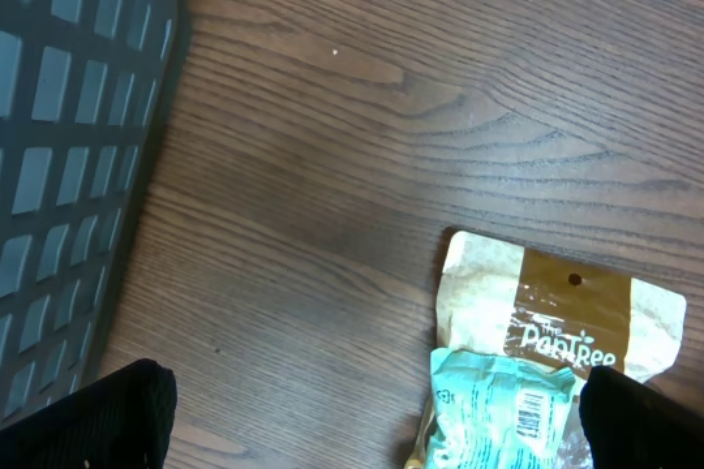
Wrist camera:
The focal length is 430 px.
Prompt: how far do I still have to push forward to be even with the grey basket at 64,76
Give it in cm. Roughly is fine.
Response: 9 cm

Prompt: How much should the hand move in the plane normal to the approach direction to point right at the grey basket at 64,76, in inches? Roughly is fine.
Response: left: 4 in, then up: 2 in

